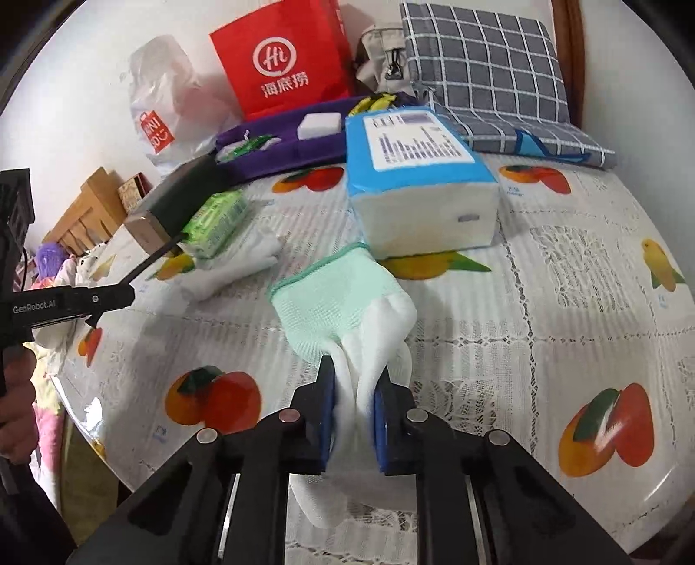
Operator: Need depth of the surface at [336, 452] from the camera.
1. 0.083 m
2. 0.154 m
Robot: 1.
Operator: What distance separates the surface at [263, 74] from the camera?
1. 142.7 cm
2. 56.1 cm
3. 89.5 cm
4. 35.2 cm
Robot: 4.
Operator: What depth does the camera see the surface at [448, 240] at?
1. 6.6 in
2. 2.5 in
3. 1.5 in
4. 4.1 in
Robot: 1.
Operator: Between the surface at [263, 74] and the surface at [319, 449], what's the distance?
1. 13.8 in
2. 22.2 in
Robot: 2.
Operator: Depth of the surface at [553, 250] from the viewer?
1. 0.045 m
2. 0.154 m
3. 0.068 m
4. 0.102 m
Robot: 2.
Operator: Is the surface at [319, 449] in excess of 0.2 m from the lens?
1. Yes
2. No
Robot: 2.
